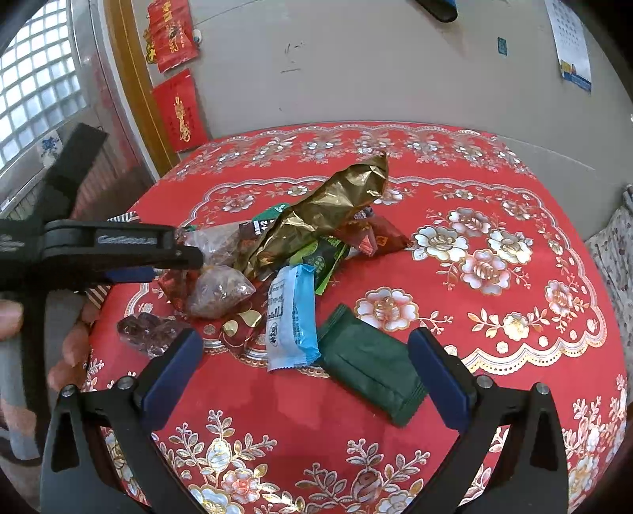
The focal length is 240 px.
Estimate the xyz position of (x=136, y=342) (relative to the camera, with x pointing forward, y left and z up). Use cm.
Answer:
(15.6, 13.7, -6.8)

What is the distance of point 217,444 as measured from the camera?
0.129 meters

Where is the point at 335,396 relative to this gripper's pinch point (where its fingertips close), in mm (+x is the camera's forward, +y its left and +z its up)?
(18, -21, -58)

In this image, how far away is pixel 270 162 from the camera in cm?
41.9

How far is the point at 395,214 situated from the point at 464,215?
0.298 feet

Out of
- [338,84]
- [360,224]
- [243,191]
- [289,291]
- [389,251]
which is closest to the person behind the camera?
[289,291]

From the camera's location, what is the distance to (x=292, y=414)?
0.468 feet

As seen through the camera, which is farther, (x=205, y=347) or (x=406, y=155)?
(x=406, y=155)

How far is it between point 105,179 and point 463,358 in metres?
0.852

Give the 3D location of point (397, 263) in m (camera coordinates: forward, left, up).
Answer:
(0.217, -0.088, -0.004)

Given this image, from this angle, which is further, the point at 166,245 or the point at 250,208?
the point at 250,208

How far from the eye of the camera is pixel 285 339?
6.07 inches

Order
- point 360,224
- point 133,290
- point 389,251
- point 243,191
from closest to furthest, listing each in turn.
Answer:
point 360,224, point 389,251, point 133,290, point 243,191

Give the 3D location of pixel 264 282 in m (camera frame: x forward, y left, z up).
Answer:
(0.224, 0.037, -0.022)

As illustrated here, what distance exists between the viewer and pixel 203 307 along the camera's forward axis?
19.2 centimetres

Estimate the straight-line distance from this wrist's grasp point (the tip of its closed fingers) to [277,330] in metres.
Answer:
0.040

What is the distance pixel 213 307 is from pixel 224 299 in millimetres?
13

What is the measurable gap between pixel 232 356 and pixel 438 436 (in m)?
0.167

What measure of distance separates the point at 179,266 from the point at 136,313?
0.126 m

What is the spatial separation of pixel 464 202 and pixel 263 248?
260mm

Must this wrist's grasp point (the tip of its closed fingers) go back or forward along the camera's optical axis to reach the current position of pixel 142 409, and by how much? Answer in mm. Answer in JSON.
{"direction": "back", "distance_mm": 76}

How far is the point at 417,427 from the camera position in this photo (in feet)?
0.391

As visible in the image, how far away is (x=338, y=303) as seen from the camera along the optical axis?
20.0 cm

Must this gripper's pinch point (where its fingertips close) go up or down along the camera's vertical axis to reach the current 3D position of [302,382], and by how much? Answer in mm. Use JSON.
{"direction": "down", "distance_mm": 52}

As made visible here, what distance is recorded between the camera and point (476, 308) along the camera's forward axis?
0.168 meters

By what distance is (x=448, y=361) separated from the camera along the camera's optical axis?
0.241 feet
